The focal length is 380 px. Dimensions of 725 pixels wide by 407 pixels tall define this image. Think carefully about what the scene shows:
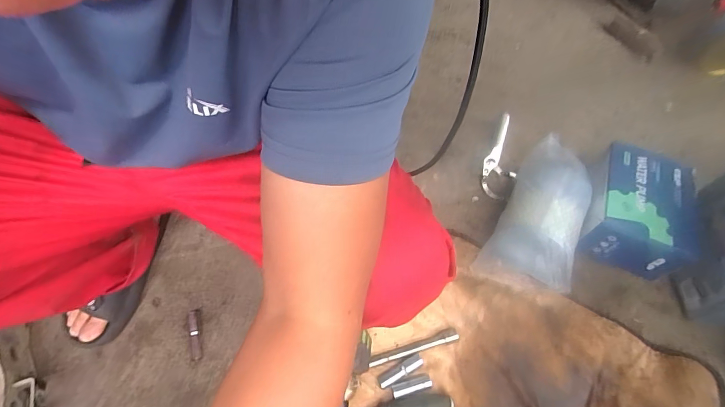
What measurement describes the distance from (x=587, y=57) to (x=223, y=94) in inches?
47.34

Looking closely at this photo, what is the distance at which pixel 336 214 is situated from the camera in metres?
0.233

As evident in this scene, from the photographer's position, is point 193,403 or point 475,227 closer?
point 193,403

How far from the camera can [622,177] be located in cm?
75.2

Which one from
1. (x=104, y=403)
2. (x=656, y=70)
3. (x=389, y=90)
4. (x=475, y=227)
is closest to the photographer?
(x=389, y=90)

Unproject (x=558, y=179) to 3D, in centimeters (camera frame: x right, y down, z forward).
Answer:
(37.0, -4.5, 71.1)

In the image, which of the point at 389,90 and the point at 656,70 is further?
the point at 656,70

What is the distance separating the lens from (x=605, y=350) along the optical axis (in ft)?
2.056

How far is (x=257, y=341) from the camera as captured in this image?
25.4 centimetres

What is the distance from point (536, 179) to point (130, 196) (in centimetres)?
65.9

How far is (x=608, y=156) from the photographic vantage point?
82.2cm

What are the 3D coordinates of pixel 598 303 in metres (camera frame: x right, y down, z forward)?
(0.444, 0.189, 0.709)

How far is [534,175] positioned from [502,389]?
0.387m

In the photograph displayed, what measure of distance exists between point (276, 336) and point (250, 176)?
19.5cm

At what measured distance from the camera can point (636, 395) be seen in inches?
22.20

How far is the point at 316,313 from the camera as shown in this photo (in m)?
0.239

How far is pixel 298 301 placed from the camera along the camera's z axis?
0.240m

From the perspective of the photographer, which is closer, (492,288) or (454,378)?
(454,378)

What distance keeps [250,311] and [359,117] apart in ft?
1.755

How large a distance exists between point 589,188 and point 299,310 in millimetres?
691

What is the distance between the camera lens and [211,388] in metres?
0.597

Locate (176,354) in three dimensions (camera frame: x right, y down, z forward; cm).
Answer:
(-30.8, 25.1, 62.4)

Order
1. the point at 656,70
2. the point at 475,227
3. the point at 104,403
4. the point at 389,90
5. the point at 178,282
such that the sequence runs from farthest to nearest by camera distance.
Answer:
the point at 656,70 > the point at 475,227 > the point at 178,282 > the point at 104,403 > the point at 389,90
